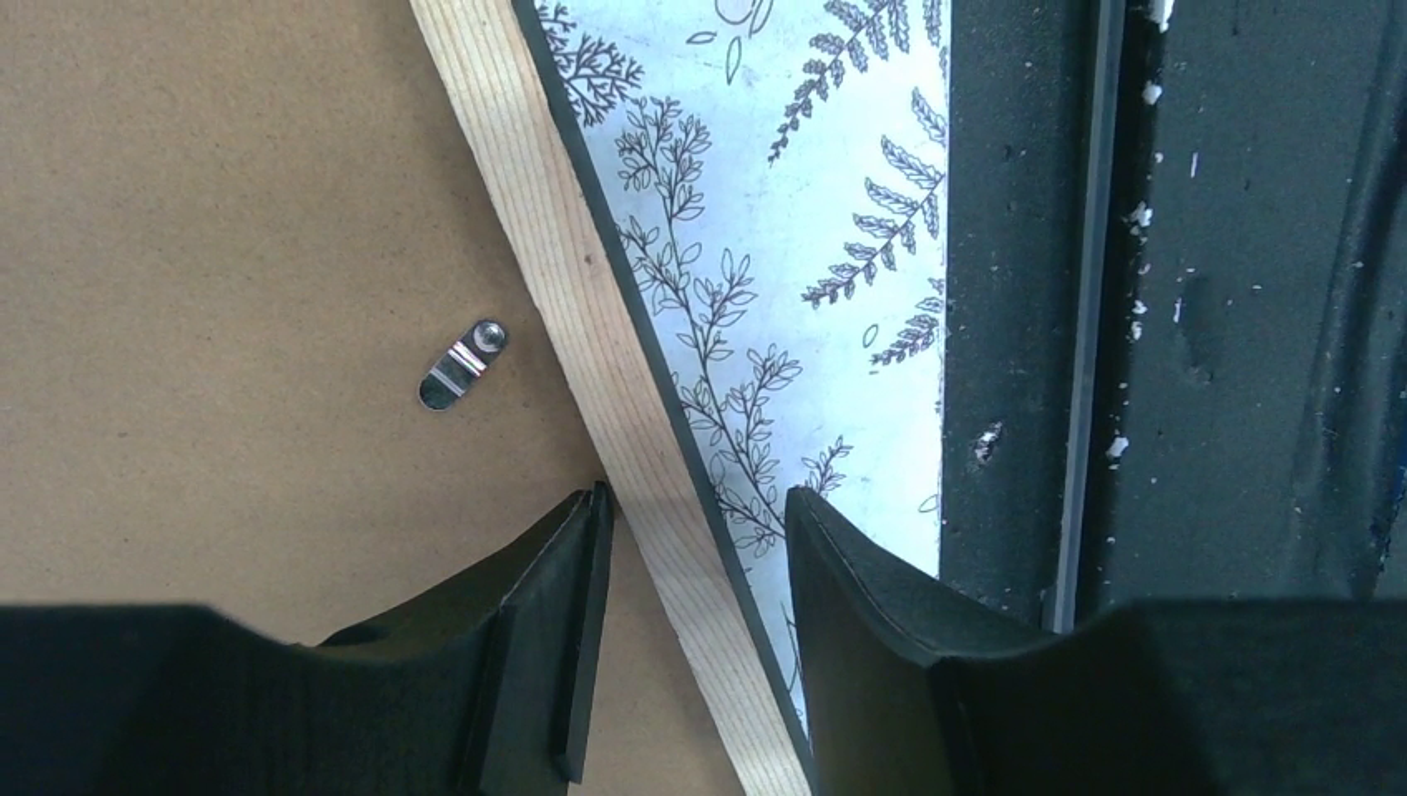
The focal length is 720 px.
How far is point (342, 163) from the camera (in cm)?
12.6
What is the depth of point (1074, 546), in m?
0.17
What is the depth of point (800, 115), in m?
0.13
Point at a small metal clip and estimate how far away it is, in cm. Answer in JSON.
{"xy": [462, 365], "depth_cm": 13.9}
